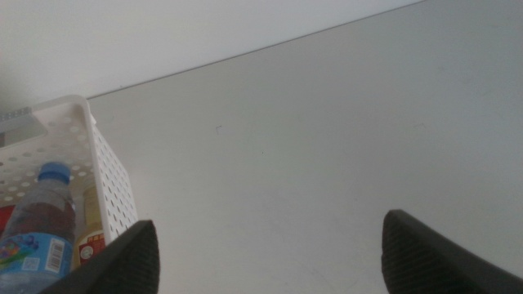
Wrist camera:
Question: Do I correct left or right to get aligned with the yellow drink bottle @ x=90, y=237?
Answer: Pretty sure it's left.

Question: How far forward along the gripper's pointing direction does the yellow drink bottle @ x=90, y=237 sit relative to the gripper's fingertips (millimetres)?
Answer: Around 227 millimetres forward.

